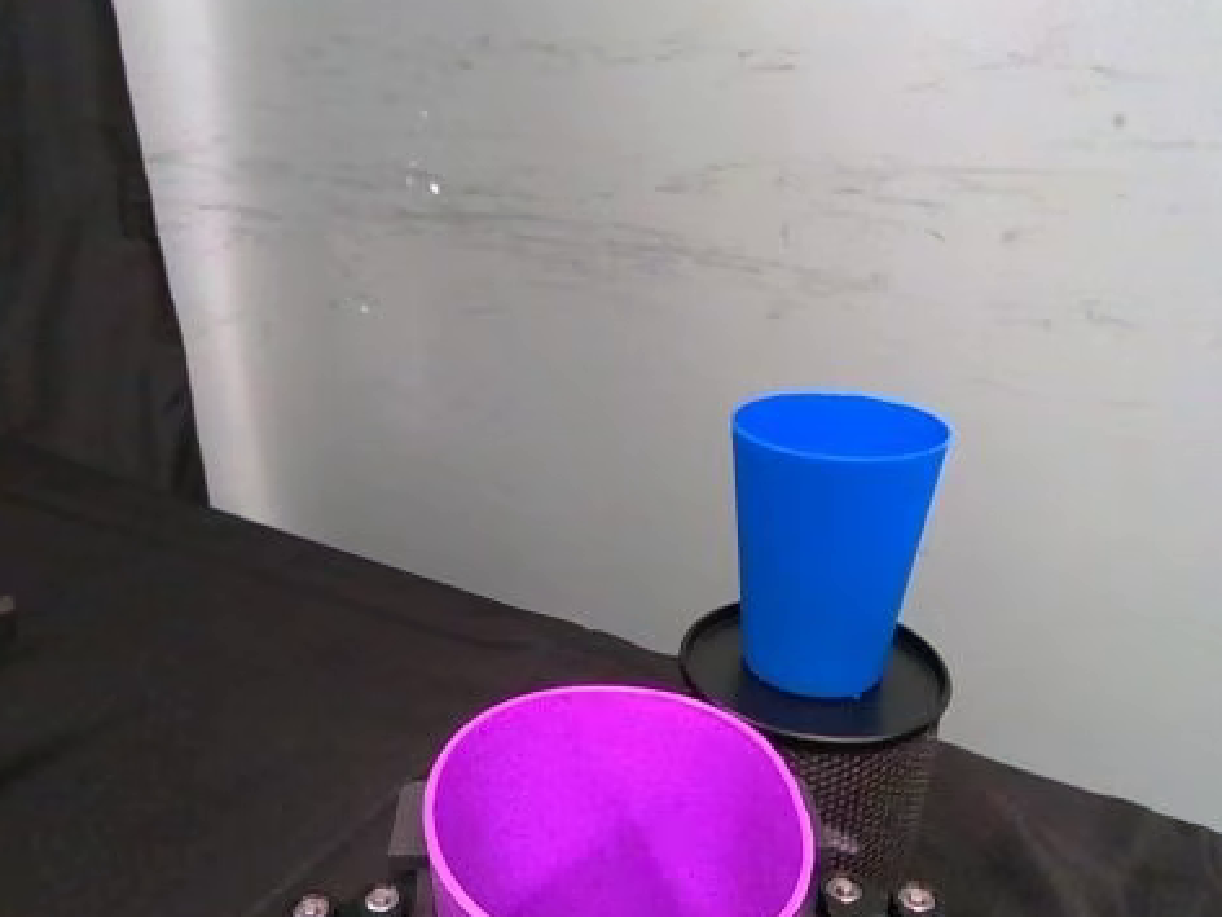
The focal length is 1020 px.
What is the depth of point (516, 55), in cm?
77.9
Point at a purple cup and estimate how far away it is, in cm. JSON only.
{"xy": [620, 835], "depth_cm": 16.3}
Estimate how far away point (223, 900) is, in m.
0.364
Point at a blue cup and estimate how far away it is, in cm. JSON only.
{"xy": [837, 470], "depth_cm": 27.5}
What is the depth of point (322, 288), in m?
0.966
